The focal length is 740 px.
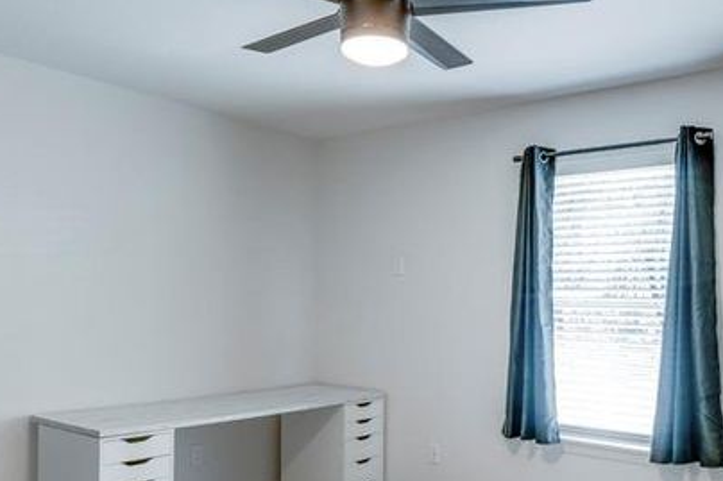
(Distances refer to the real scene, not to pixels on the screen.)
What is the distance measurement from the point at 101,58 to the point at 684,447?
3.23 meters

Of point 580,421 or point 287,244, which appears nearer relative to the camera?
point 580,421

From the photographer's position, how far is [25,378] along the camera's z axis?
3.67 meters

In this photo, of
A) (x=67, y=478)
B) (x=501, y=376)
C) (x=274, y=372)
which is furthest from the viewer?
(x=274, y=372)

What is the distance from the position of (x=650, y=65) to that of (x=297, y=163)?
2456 mm

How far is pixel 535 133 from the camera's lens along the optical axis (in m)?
4.04

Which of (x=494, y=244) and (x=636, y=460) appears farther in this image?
(x=494, y=244)

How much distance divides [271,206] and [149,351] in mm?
1234

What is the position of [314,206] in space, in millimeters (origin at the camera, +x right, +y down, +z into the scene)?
(-301, -220, 5183)

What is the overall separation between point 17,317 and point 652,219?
309cm

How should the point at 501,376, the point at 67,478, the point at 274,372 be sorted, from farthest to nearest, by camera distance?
the point at 274,372 > the point at 501,376 > the point at 67,478

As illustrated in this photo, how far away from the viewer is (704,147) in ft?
10.9

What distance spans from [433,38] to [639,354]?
2074 mm

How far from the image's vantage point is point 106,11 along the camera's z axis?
3.06 metres

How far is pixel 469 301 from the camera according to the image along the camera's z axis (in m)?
4.28

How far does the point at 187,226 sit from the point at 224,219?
0.90 ft

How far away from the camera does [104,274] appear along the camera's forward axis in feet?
13.2

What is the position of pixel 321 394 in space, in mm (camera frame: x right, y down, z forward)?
(-230, 952, 4547)

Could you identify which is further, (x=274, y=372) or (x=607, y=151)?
(x=274, y=372)

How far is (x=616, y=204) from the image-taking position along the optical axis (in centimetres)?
372

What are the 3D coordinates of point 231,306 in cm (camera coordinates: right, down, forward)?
(-77, 42, 463)

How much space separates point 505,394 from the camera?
13.3 ft

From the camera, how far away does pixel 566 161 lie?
153 inches
